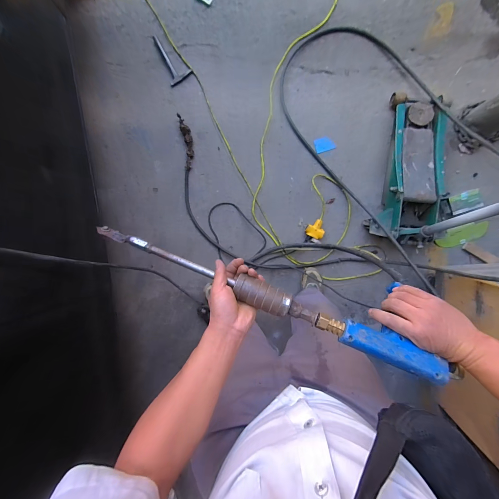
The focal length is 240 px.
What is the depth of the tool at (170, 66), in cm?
119.0
